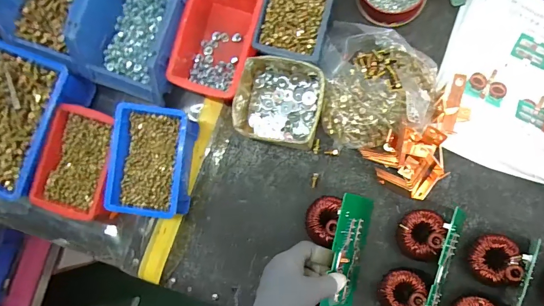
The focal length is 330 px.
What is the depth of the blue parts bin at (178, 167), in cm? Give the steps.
Edges: (159, 106), (145, 217)
Physical size ≈ 15.9 cm
Apparent size = √((159 − 145)² + (217 − 106)²) = 112 px
Distance from the camera = focal length × physical size / apparent size = 330 × 15.9 / 112 = 46.8 cm
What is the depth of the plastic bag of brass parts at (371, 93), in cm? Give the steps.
Edges: (373, 26), (373, 148)
Physical size ≈ 16.9 cm
Apparent size = 148 − 26 = 122 px
Distance from the camera = focal length × physical size / apparent size = 330 × 16.9 / 122 = 45.7 cm
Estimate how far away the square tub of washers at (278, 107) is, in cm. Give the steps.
Edges: (234, 96), (321, 113)
Physical size ≈ 12.6 cm
Apparent size = √((321 − 234)² + (113 − 96)²) = 89 px
Distance from the camera = focal length × physical size / apparent size = 330 × 12.6 / 89 = 46.7 cm
